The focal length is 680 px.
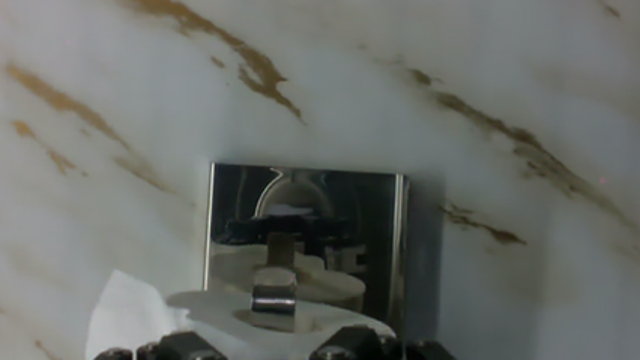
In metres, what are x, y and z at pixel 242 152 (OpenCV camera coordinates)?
(-0.040, -0.014, 0.344)

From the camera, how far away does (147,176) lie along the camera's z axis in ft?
1.13

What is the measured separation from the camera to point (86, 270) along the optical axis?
34.8cm

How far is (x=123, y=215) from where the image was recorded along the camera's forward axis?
0.35 metres

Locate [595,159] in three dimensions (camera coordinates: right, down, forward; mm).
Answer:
(134, -10, 340)

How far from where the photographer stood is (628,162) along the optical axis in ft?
1.11

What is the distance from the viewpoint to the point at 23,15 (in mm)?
344

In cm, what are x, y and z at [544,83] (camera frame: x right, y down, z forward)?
(11.0, -4.8, 33.9)

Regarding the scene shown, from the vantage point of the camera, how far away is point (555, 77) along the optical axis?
33.9 cm

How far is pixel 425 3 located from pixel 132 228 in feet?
0.61

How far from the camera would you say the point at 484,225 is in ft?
1.12

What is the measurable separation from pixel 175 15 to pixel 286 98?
0.235ft

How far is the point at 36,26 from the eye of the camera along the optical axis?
34.4 cm

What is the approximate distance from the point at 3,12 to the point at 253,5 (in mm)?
131

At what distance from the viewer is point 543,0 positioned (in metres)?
0.34

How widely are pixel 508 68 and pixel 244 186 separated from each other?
0.14 metres

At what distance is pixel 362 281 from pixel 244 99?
0.11 metres
